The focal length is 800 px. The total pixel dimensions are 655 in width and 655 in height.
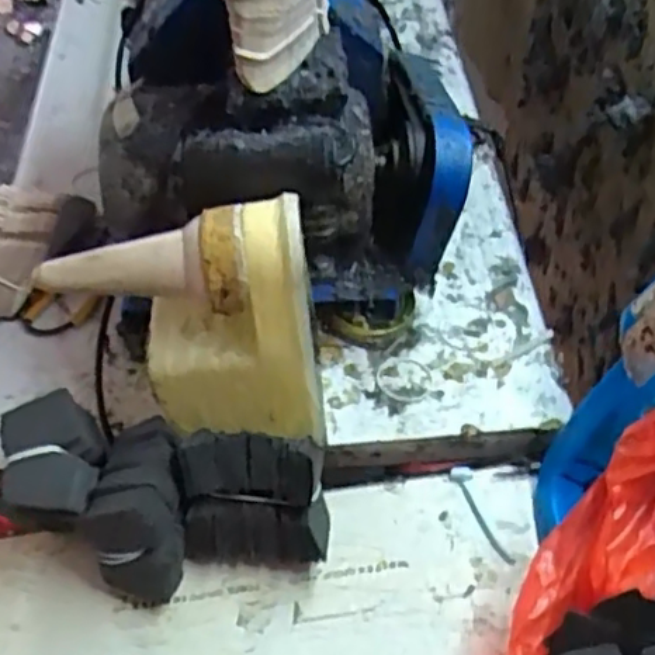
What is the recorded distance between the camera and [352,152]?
1.877 feet

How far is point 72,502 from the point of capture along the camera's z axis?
55.0 centimetres

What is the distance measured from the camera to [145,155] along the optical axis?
0.588 m

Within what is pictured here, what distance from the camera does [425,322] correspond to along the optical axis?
29.16 inches

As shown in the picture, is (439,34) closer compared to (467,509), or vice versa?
(467,509)

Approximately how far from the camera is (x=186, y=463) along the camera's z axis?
57.3 cm

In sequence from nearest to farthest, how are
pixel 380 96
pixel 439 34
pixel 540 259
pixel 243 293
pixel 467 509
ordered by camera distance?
pixel 243 293, pixel 467 509, pixel 380 96, pixel 439 34, pixel 540 259

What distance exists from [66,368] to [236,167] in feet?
0.874

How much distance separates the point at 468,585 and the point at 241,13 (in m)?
0.440

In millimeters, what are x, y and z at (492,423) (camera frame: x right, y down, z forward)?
(136, 79, 667)

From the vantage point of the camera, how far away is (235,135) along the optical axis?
0.562 meters

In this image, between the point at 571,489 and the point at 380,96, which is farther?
the point at 380,96

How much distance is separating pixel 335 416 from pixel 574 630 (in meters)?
0.250

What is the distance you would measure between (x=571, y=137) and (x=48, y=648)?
100.2 cm

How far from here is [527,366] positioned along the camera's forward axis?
70.9 cm

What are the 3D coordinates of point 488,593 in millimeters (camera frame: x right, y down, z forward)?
(119, 198, 602)

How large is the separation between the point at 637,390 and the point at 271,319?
27.1 centimetres

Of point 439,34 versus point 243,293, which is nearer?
point 243,293

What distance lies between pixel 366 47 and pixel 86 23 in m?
0.531

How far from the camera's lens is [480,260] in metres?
0.786

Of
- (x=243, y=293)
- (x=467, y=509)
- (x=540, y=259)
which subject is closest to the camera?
(x=243, y=293)

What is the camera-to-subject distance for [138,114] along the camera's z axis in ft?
1.997

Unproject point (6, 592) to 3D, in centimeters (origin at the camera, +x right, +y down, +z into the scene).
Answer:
(-24.0, 19.8, 59.8)
